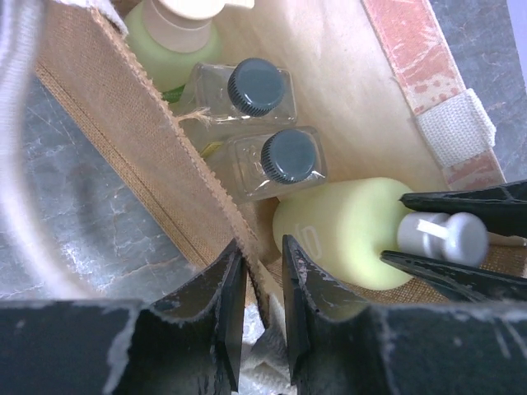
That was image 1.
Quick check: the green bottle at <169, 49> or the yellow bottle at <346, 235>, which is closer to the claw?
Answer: The yellow bottle.
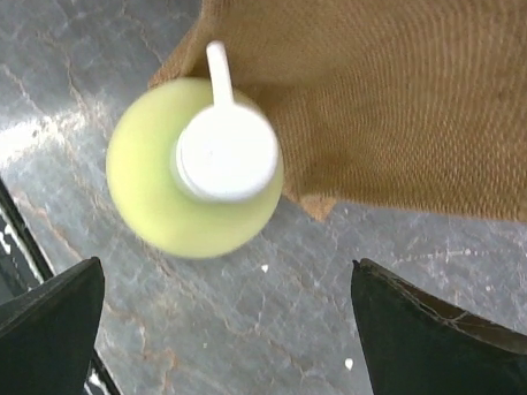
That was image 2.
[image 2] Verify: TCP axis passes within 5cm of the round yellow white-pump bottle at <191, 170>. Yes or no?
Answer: Yes.
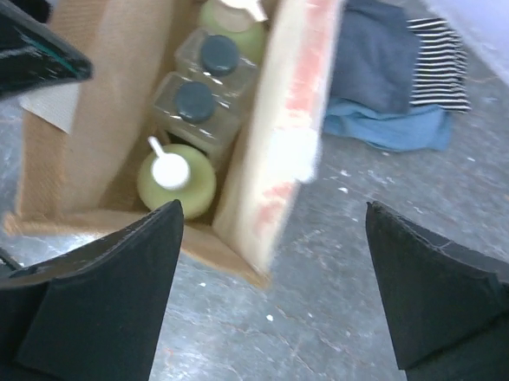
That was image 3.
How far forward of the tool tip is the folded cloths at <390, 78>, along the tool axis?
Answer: 32.9cm.
